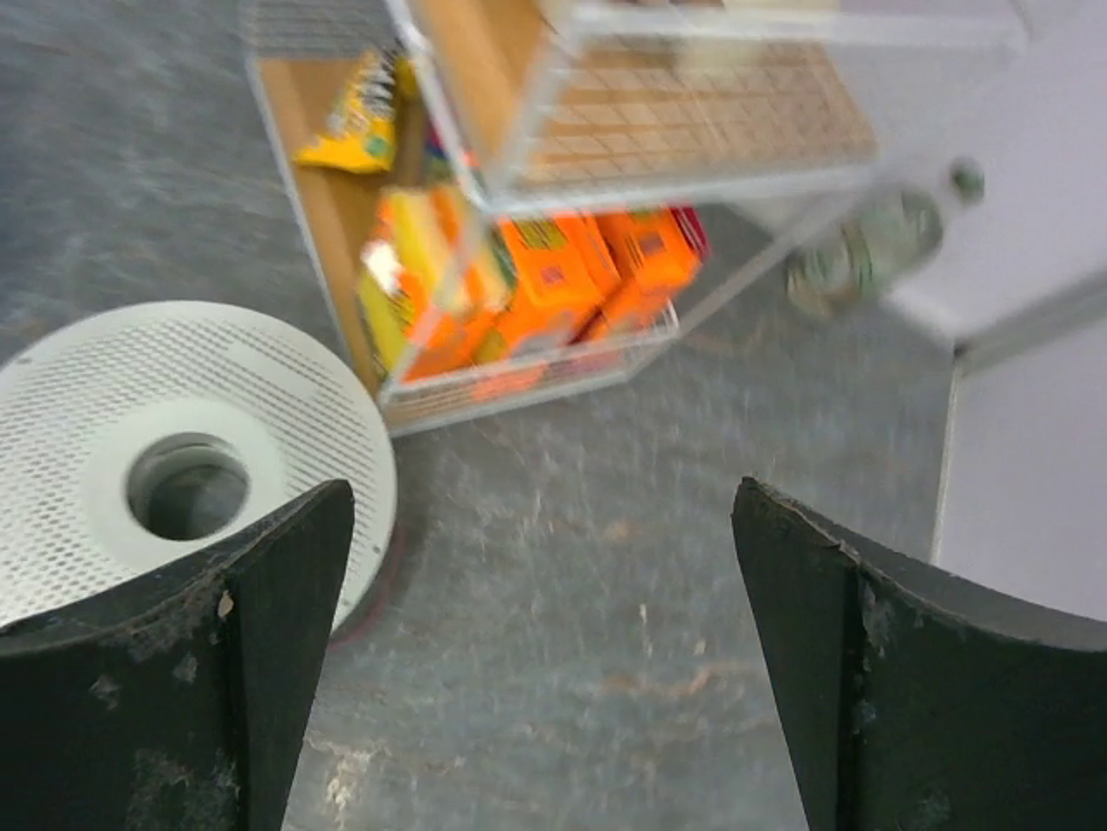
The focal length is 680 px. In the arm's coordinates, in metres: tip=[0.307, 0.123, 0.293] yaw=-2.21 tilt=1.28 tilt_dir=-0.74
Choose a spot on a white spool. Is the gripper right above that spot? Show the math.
White spool: pixel (132, 397)
Spot straight below the gripper: (399, 620)
Gap right in the image ≈ -0.144 m
Gap up in the image ≈ 0.095 m
Image right, in the arm's axes = (cos(yaw), sin(yaw)) = (cos(-2.21), sin(-2.21)) = (-0.597, -0.803)
Image up, in the arm's axes = (-sin(yaw), cos(yaw)) = (0.803, -0.597)
Move = gap right · image right + gap up · image up = -0.144 · (-0.597, -0.803) + 0.095 · (0.803, -0.597) = (0.162, 0.059) m
Goal = tip + move = (0.307, 0.123) + (0.162, 0.059) = (0.469, 0.182) m
Length of the move = √(0.162² + 0.059²) = 0.172 m
Lined up (within 0.02 m)? 0.172 ≥ 0.02, so no
